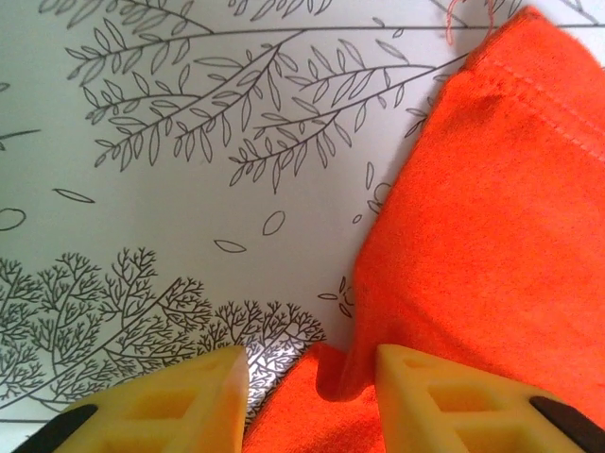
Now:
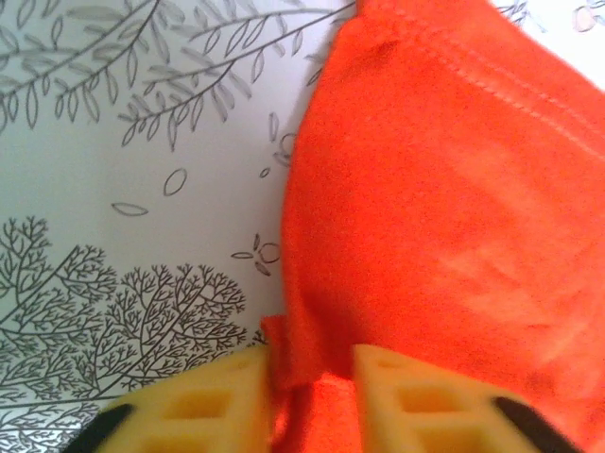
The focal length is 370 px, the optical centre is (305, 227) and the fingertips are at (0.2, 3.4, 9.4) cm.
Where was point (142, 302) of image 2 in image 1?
[232, 334]
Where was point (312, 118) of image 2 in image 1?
[407, 168]
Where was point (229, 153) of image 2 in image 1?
[326, 198]
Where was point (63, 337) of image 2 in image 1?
[158, 361]
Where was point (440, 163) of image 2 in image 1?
[527, 217]
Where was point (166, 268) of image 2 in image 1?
[257, 304]
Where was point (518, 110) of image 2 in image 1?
out of view
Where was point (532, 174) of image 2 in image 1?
out of view
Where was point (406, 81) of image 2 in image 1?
[504, 136]
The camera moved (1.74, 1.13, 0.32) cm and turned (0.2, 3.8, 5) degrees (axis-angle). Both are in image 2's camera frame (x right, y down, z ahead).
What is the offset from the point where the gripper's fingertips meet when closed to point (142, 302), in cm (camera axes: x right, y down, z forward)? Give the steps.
In image 1: (232, 334)
Lens distortion: small
With the camera's turn undone = (232, 334) rotated by (-0.2, -3.8, -5) degrees = (216, 344)
Parallax in x = 216 - 142 = 74 px
Pixels from centre = 216 - 305 = -89 px
Depth = (focal length · move right - pixels from centre · move ahead) / parallax = (370 · 1.74 - (-89) · 0.32) / 74 = (643.8 - (-28.48)) / 74 = 672.28 / 74 = 9.1 cm
Right of the camera = (x - centre x) · depth / focal length = (142 - 305) · 9.1 / 370 = -4.0 cm
Down from the camera = (y - centre y) · depth / focal length = (302 - 227) · 9.1 / 370 = 1.8 cm
From the fingertips = (right, down, depth) - fingertips = (-4.0, 1.8, 9.1) - (0.2, 3.4, 9.4) = (-4.2, -1.6, -0.3) cm
Would the fingertips close on that exact spot? maybe
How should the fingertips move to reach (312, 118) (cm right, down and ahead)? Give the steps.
In image 1: (407, 168)
Lens distortion: small
With the camera's turn undone = (407, 168) rotated by (-0.2, -3.8, -5) degrees = (376, 163)
Parallax in x = 376 - 312 = 64 px
Pixels from centre = 376 - 305 = 71 px
Depth = (focal length · move right - pixels from centre · move ahead) / parallax = (370 · 1.74 - 71 · 0.32) / 64 = (643.8 - 22.72) / 64 = 621.08 / 64 = 9.7 cm
Right of the camera = (x - centre x) · depth / focal length = (312 - 305) · 9.7 / 370 = 0.2 cm
Down from the camera = (y - centre y) · depth / focal length = (118 - 227) · 9.7 / 370 = -2.9 cm
From the fingertips = (right, down, depth) - fingertips = (0.2, -2.9, 9.7) - (0.2, 3.4, 9.4) = (0.0, -6.3, 0.3) cm
Would the fingertips close on that exact spot? no
